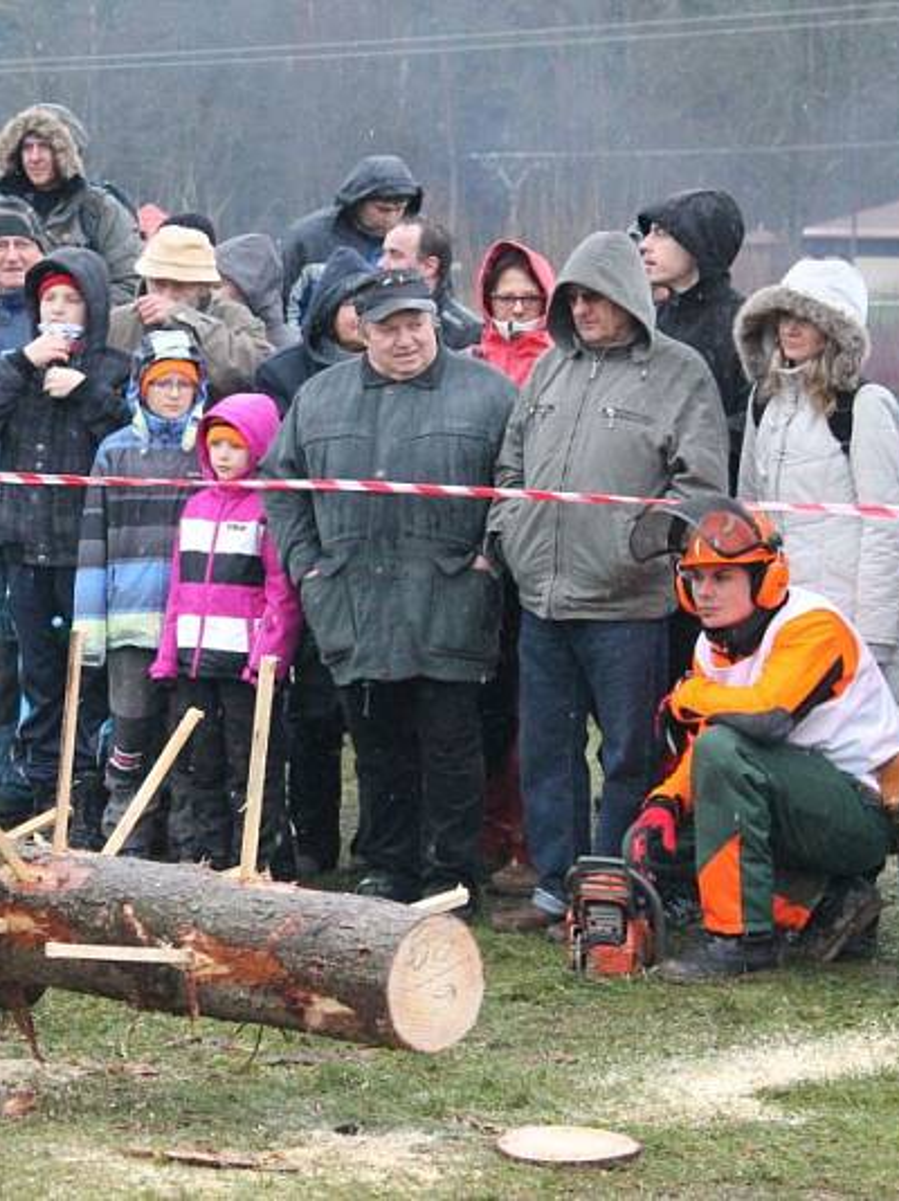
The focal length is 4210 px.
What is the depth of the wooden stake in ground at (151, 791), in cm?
1090.8
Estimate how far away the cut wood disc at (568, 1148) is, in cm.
958.7
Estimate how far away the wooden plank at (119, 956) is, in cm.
1026.6
